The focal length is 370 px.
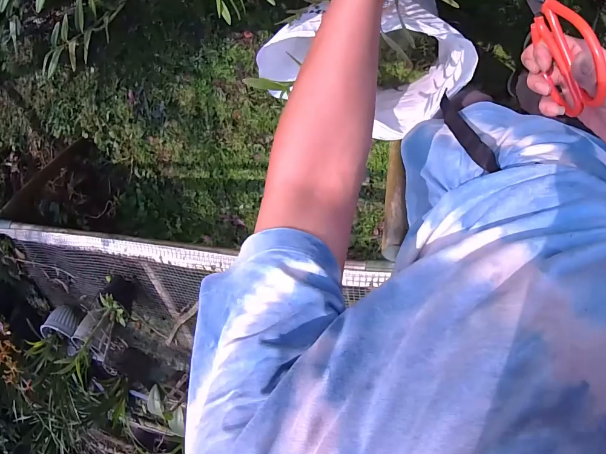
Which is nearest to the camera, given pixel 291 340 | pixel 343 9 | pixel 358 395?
pixel 358 395

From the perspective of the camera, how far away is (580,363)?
0.16 m

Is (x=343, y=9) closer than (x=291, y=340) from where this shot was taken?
No

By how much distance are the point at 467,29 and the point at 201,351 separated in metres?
1.20

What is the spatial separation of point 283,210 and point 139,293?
0.85 metres

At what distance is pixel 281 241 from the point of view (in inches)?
10.91

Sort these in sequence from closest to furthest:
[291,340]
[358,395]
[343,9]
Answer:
1. [358,395]
2. [291,340]
3. [343,9]

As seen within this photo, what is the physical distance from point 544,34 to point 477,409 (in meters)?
0.30

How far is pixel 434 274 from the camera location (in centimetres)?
27.2

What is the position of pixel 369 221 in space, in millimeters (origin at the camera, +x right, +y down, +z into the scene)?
(262, -23, 1454)

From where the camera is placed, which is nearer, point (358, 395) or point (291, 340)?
point (358, 395)

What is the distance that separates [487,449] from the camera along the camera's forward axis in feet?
0.46

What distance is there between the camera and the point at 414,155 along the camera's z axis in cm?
46.0

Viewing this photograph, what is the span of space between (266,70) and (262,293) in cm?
51.6

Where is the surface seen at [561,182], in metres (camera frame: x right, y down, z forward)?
(0.237, -0.042, 0.284)

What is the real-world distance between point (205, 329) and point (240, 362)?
2.95 inches

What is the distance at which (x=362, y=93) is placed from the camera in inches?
11.80

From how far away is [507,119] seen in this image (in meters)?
0.42

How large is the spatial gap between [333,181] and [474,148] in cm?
17.8

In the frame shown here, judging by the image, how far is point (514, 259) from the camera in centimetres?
24.6

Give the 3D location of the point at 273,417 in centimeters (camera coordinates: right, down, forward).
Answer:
(-2.3, 10.6, 19.2)

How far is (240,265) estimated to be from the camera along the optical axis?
0.30 metres
